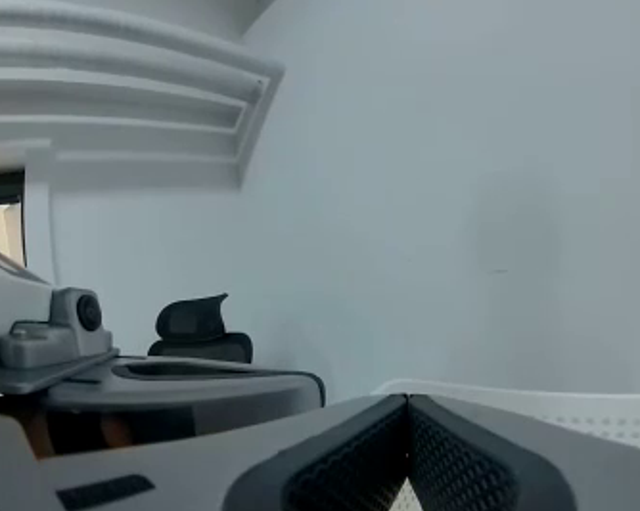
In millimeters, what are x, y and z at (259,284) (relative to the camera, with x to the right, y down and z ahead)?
(-319, 150, 1581)

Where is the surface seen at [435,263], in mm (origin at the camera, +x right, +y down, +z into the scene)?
(337, 25, 807)

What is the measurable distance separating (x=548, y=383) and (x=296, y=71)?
58.61 inches

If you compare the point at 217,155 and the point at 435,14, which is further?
the point at 217,155

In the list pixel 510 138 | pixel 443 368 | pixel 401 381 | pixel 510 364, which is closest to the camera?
pixel 401 381

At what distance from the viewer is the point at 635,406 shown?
15.3 centimetres

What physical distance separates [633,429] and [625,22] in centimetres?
85.4

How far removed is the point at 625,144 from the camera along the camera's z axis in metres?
0.383

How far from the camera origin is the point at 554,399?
220 millimetres

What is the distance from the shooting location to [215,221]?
1575 millimetres

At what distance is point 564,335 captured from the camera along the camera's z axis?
0.546 metres

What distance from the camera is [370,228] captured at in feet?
3.198

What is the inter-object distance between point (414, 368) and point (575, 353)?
1.721ft

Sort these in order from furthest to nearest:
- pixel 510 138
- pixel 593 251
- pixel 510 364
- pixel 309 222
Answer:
1. pixel 309 222
2. pixel 510 364
3. pixel 510 138
4. pixel 593 251

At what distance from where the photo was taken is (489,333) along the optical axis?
704 mm

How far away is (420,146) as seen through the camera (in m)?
0.792

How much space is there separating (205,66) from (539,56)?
4.264 ft

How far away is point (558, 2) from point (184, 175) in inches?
65.41

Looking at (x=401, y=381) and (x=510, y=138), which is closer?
(x=401, y=381)

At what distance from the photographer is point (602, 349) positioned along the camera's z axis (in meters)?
0.471

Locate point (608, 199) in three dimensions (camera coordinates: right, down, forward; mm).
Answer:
(634, -128, 434)

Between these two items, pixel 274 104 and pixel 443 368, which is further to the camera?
pixel 274 104

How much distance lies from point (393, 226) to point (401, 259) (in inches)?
4.27
